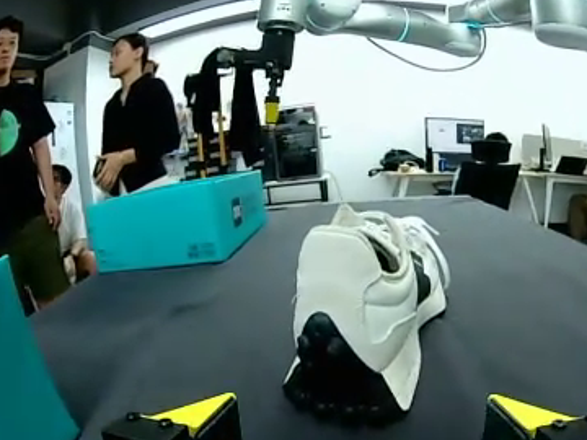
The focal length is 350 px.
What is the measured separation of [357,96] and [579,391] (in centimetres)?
328.3

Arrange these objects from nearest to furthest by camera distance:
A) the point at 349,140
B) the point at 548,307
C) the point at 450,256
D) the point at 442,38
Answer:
the point at 548,307, the point at 450,256, the point at 442,38, the point at 349,140

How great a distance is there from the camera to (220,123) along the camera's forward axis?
2645 mm

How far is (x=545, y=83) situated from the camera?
9.010ft

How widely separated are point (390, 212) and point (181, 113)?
10.470 feet

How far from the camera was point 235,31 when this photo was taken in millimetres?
3267

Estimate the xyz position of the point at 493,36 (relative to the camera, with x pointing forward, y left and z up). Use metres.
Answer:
(2.800, -1.923, 2.030)

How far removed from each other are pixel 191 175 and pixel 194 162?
0.451 ft

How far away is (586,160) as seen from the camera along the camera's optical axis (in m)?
2.425

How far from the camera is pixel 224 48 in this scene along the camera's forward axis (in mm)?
2320

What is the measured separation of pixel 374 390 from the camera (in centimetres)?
18.6

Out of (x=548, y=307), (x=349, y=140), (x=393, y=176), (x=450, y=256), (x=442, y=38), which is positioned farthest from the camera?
(x=349, y=140)

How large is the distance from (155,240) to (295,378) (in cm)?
46.7

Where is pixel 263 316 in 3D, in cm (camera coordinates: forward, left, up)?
(36.2, 3.5, -10.3)

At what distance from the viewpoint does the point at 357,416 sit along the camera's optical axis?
0.189 m

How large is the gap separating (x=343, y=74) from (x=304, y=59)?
41.9 cm

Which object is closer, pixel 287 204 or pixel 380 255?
pixel 380 255

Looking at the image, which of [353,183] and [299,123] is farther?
[353,183]

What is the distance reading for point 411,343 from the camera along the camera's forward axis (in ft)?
0.736

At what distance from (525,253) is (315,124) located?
2555 millimetres

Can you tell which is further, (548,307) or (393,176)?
(393,176)

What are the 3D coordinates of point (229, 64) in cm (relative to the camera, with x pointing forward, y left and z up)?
(252.3, 55.4, 123.7)

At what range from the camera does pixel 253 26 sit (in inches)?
126.99
